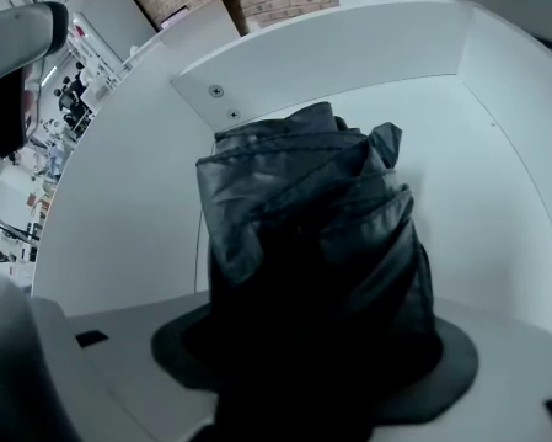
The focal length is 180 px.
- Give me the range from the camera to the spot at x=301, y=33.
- Depth: 10.7 centimeters.
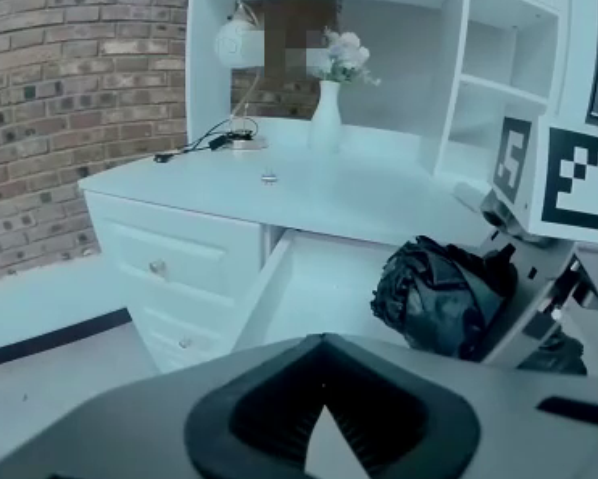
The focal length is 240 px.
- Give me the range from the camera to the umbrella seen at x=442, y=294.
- Depth: 13.9 centimeters.
